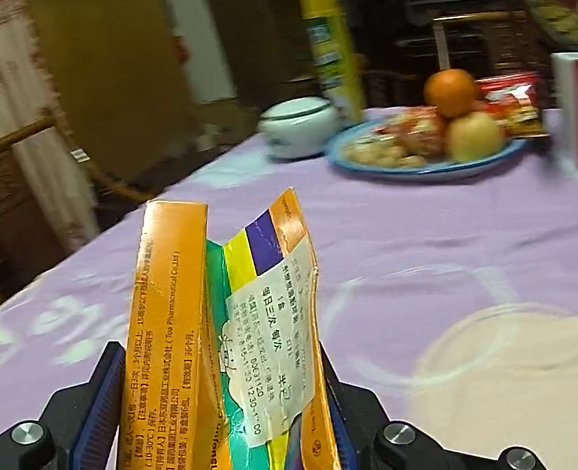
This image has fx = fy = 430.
<question>Compute the depth of the surface at (53, 22) in camera coordinates. Answer in a sentence.</question>
<answer>The distance between the lens and the surface at (53, 22) is 1724 millimetres.</answer>
<question>Locate the fruit plate and estimate the distance from the camera (millimetres). (Use "missing" if it's out of view.)</question>
<answer>(424, 173), 508 millimetres</answer>
<question>Of the two, the surface at (199, 357) and the surface at (291, 23), which one is farther back? Answer in a sentence.</question>
<answer>Of the surface at (199, 357) and the surface at (291, 23), the more remote from the camera is the surface at (291, 23).</answer>
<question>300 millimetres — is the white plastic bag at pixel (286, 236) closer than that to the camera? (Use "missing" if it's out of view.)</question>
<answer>missing</answer>
